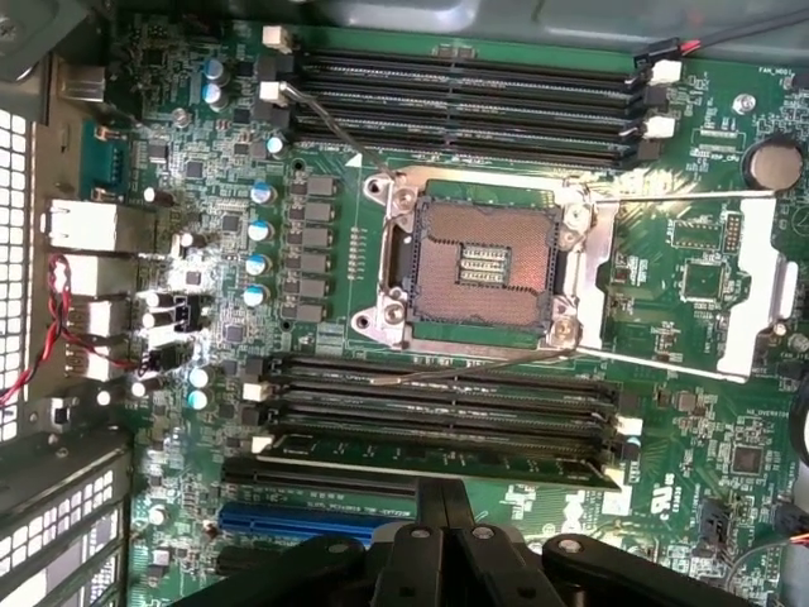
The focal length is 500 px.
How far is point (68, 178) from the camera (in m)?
0.187
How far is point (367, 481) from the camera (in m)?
0.205
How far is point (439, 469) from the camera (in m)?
0.189
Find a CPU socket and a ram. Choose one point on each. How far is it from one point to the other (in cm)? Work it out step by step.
CPU socket: at (487, 259), depth ≈ 20.6 cm
Ram: at (436, 453), depth ≈ 20.2 cm
Difference across the image ≈ 8.2 cm
Depth difference = 20.6 - 20.2 = 0.4 cm
Total distance = √(difference across the image² + depth difference²) = √(8.2² + 0.4²) = 8.2 cm
